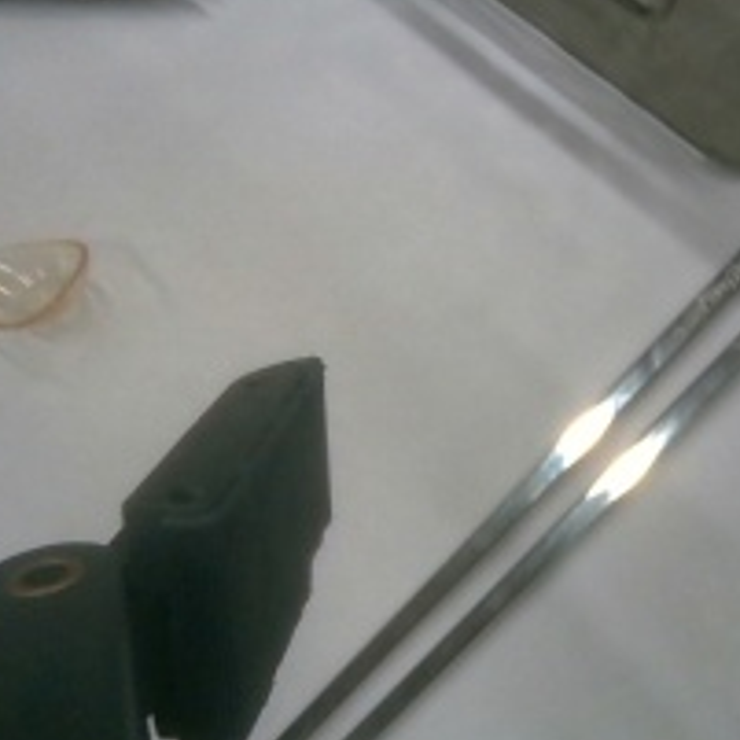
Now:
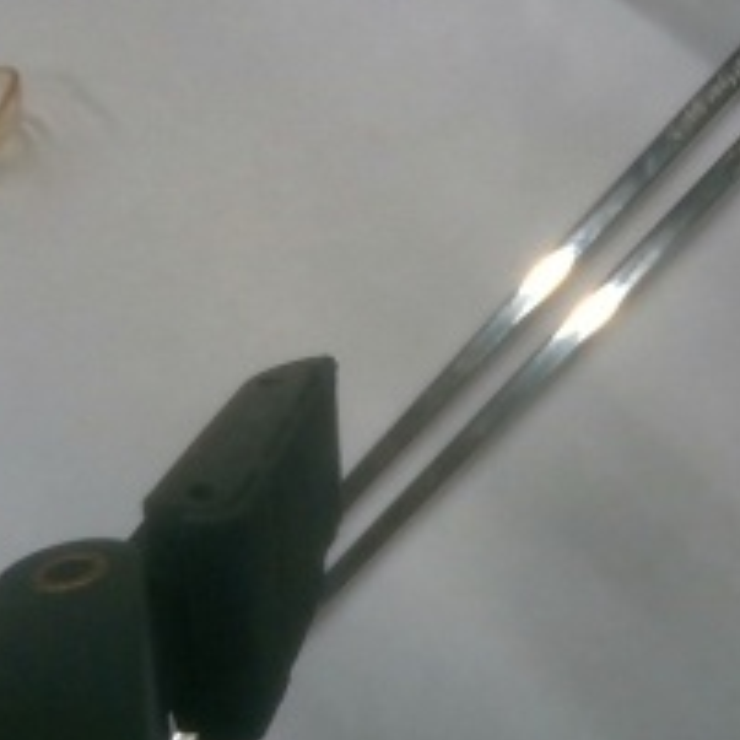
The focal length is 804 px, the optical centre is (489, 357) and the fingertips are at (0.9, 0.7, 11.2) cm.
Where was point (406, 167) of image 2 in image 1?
[438, 344]
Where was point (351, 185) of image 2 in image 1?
[386, 359]
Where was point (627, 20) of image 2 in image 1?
[638, 222]
